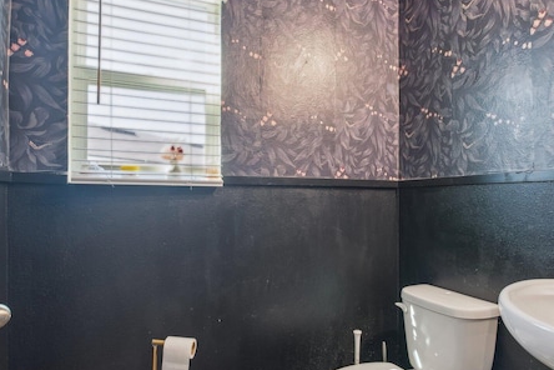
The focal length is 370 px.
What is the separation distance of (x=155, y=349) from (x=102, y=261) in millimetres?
428

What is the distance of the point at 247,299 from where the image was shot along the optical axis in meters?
1.69

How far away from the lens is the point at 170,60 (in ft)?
5.41

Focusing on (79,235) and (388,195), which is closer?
(79,235)

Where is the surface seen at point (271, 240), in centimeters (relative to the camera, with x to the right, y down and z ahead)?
(-2, 27, 175)

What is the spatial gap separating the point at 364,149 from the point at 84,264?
4.58ft

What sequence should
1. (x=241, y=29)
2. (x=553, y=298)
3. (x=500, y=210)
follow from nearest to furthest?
(x=553, y=298), (x=500, y=210), (x=241, y=29)

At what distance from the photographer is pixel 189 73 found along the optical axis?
1673 millimetres

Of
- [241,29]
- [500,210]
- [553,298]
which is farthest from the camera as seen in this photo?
[241,29]

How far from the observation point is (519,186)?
1345 mm

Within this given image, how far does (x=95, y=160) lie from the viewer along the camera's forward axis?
154cm

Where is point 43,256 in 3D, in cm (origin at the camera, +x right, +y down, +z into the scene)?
(-88, 28, 145)

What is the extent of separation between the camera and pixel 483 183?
149 centimetres

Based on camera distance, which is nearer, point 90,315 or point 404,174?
point 90,315

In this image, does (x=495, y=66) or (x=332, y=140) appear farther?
(x=332, y=140)

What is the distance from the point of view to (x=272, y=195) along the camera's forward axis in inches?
69.1

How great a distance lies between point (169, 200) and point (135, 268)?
12.1 inches

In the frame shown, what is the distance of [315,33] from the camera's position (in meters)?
1.85

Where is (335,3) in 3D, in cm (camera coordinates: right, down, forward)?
(30, -92, 190)

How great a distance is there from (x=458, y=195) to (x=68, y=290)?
5.51 ft

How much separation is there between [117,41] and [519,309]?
5.56ft

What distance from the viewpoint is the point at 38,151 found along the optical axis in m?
1.46

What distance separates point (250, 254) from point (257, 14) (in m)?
1.12
